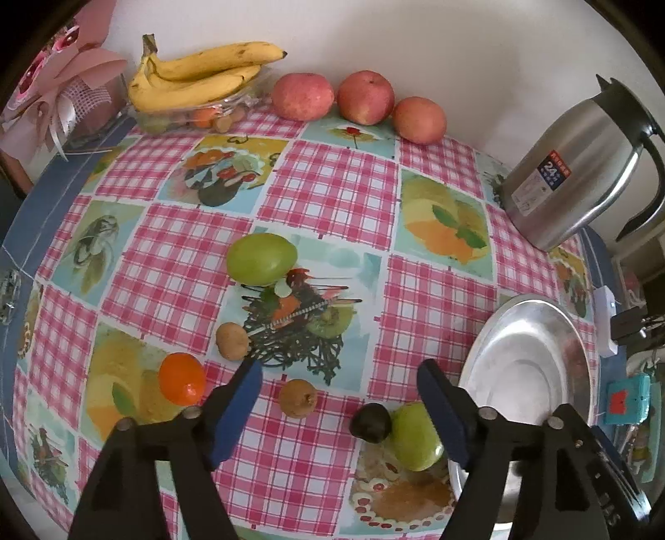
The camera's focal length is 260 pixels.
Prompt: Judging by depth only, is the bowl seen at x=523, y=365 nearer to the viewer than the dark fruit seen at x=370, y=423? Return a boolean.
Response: False

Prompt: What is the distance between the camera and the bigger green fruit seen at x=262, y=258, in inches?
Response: 6.6 in.

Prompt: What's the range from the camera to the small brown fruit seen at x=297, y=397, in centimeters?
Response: 14.8 cm.

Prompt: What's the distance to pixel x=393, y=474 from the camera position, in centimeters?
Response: 15.7 cm.

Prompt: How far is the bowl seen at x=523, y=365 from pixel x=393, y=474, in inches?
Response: 6.7 in.

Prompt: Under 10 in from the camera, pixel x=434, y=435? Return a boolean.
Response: True

